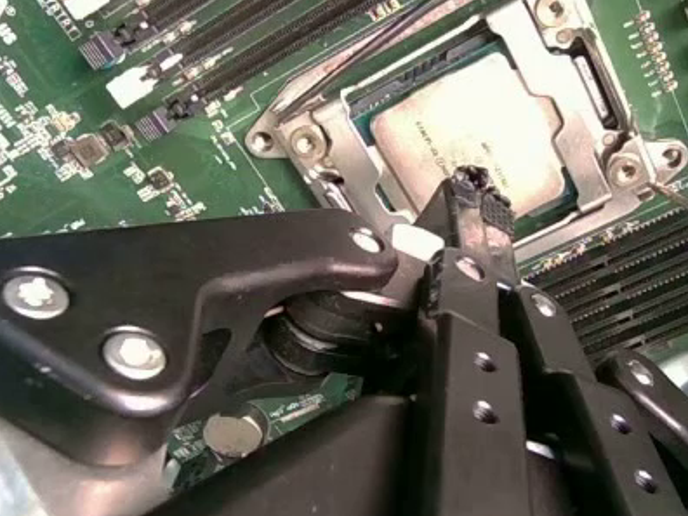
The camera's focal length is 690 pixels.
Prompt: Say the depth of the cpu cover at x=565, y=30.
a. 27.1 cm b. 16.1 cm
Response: b. 16.1 cm

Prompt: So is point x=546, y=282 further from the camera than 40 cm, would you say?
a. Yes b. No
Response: b. No

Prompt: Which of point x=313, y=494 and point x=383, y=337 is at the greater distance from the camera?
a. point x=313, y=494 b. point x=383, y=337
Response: b. point x=383, y=337

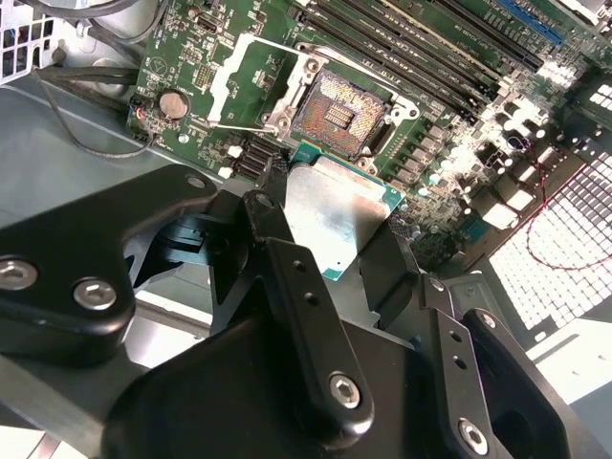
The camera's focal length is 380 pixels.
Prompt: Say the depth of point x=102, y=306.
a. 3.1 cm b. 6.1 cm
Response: b. 6.1 cm

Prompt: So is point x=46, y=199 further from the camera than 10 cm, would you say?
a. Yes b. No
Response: a. Yes

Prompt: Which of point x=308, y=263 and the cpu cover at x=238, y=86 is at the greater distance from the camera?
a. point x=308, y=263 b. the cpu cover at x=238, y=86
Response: b. the cpu cover at x=238, y=86

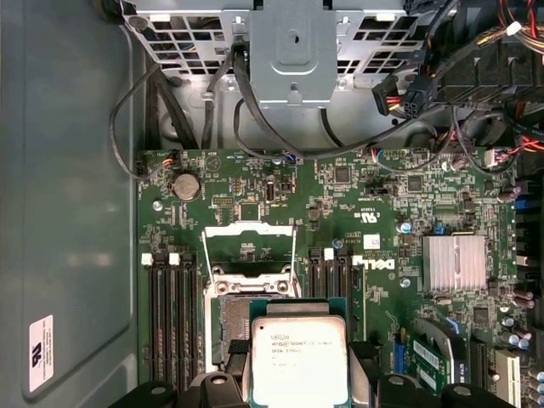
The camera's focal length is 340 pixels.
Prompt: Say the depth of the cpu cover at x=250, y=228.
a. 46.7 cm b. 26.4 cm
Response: b. 26.4 cm

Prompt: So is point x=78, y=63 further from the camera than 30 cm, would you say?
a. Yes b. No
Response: b. No

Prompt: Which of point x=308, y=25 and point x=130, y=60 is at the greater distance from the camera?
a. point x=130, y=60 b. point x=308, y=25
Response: a. point x=130, y=60

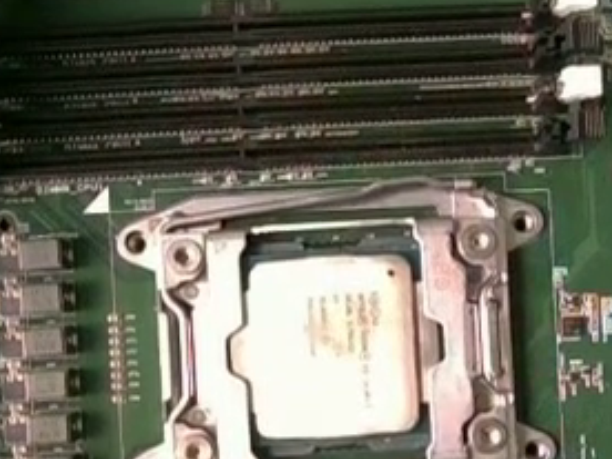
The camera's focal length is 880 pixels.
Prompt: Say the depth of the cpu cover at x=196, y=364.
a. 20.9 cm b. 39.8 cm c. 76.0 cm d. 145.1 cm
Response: a. 20.9 cm

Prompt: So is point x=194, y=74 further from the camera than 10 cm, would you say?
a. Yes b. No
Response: a. Yes

